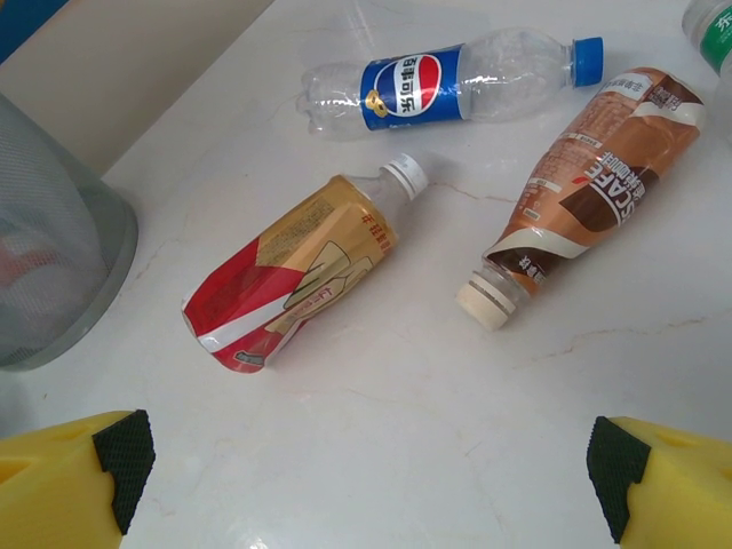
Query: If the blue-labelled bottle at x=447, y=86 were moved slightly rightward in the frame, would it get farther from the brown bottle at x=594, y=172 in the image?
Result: No
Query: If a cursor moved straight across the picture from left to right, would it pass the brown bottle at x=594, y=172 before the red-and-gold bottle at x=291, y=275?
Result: No
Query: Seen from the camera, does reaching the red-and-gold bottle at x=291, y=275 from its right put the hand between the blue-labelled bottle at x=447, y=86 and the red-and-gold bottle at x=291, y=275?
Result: Yes
